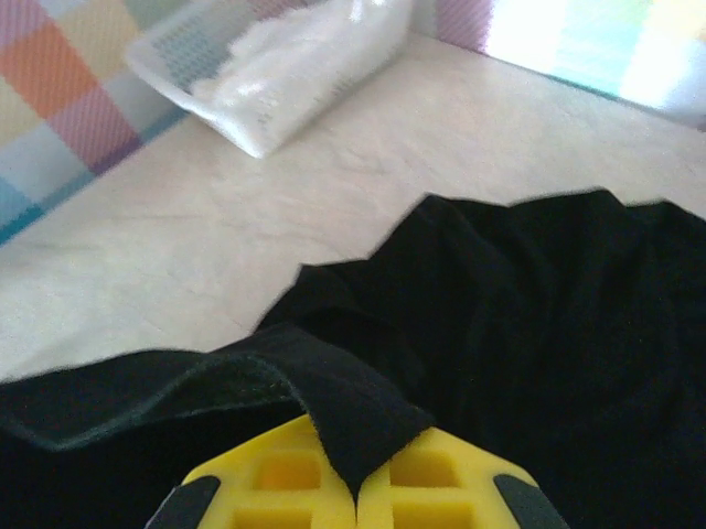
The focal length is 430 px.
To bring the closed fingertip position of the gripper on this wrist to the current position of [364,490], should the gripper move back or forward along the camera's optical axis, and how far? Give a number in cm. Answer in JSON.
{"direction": "back", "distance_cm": 3.3}

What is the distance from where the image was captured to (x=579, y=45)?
48.6cm

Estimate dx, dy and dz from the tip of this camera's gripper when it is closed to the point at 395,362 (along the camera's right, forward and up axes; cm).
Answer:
(3.5, 23.8, -3.8)

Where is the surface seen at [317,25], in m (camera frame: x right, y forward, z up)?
(-0.039, 0.544, 0.304)

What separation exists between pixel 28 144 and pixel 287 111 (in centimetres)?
35.2

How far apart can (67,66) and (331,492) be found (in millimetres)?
672

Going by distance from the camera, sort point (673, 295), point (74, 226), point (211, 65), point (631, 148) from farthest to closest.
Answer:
point (211, 65) > point (74, 226) > point (631, 148) > point (673, 295)

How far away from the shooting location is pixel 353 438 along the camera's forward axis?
0.240 feet

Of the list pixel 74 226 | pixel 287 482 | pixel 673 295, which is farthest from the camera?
pixel 74 226

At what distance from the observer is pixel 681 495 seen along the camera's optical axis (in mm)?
265

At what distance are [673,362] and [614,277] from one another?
2.82 inches

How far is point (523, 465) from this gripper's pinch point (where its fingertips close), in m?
0.26

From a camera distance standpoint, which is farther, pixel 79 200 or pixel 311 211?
pixel 79 200

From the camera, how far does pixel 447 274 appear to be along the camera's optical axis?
0.36 meters

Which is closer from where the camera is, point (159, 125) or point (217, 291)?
point (217, 291)

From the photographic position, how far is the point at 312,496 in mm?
59

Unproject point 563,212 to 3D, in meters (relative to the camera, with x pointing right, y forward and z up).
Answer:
(0.194, 0.389, 0.049)

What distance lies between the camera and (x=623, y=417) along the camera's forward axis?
29.4 centimetres

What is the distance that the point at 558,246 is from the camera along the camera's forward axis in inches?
14.62

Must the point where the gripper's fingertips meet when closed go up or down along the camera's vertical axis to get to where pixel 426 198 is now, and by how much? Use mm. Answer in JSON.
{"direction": "up", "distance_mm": 98}

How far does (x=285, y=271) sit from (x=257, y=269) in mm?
32

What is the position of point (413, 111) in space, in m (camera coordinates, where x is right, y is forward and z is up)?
(0.082, 0.544, 0.194)

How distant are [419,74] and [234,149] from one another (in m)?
0.27

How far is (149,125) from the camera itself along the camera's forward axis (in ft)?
2.19

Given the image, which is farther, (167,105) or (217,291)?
(167,105)

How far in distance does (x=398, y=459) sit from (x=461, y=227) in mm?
325

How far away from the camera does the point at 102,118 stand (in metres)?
0.61
